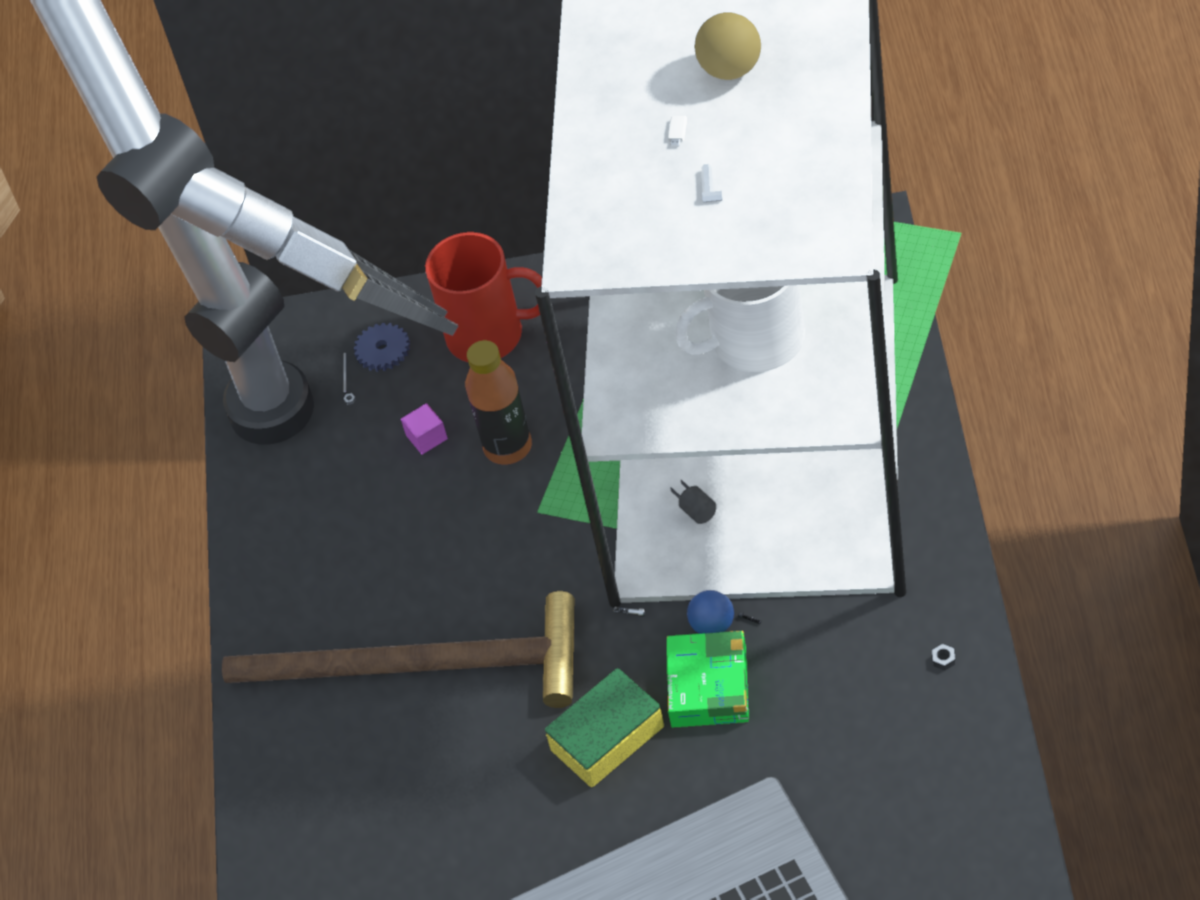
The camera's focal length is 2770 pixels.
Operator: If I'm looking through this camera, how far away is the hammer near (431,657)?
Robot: around 2.56 m
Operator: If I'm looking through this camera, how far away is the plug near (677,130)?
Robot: around 2.31 m
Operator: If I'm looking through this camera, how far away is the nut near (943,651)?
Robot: around 2.51 m
